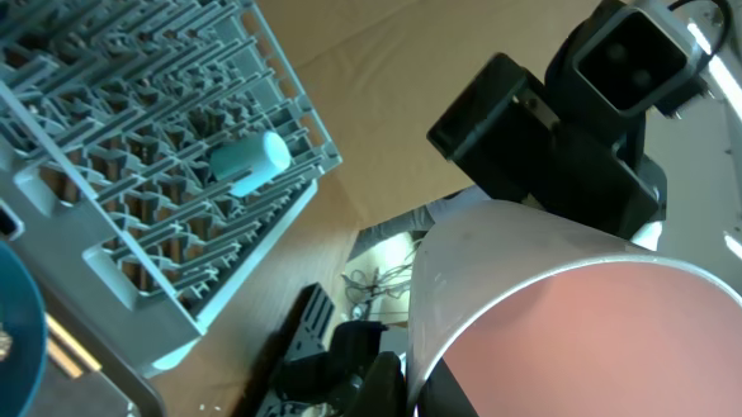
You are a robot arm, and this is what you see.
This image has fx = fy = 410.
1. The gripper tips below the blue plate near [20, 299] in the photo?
Yes.
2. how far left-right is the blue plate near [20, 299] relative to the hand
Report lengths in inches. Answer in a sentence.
The lateral move that lines the hand up with the blue plate near [20, 299] is 10.9 inches to the left.
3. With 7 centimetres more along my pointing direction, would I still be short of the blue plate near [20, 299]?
yes
